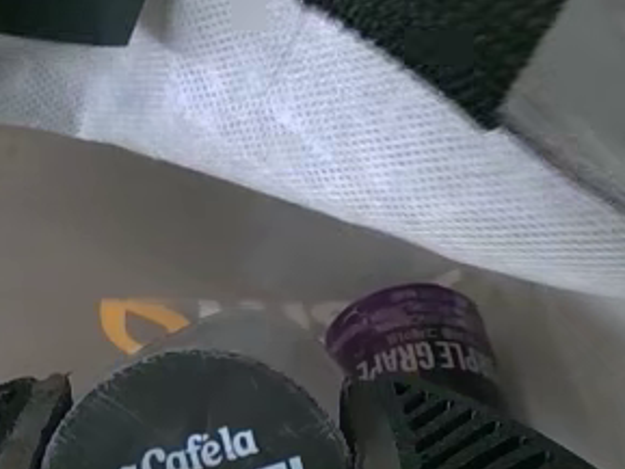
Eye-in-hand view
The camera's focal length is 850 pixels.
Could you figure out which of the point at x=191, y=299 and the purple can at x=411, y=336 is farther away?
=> The point at x=191, y=299.
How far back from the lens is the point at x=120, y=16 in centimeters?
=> 13.4 cm.
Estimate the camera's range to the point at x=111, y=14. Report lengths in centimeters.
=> 13.3 cm.
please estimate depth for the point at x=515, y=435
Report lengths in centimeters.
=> 9.8 cm.
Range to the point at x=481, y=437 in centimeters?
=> 10.0 cm.
